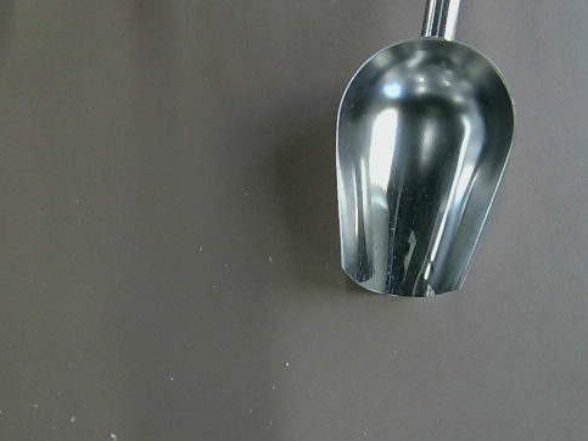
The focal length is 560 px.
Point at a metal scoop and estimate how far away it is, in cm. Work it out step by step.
Pixel: (421, 173)
Edge pixels: (340, 104), (511, 104)
Size in the image = 511 - 340 = 171 px
Actual size ≈ 9.2 cm
Distance = focal length · actual size / size in the image = 560 · 9.2 / 171 = 30.1 cm
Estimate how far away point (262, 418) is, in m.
0.334
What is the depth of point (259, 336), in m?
0.338
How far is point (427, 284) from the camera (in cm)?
32.1
